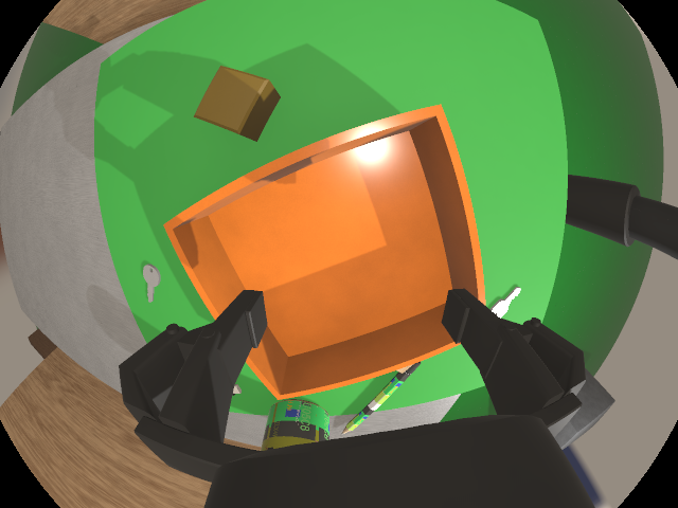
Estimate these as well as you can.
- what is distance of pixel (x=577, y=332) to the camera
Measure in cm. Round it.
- approximately 129cm
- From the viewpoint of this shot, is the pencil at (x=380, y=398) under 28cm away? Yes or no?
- yes
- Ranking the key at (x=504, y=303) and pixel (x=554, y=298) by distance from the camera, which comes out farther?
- pixel (x=554, y=298)
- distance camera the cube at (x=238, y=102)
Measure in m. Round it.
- approximately 0.09m
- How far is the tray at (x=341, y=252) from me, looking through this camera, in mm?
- approximately 154mm
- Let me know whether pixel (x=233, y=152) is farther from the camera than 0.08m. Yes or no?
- yes
